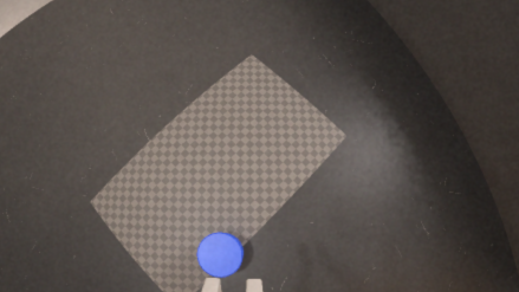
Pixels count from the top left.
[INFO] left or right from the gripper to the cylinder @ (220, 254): left
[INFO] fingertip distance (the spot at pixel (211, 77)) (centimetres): 37
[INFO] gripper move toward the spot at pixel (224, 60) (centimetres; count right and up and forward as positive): (-5, +11, +38)
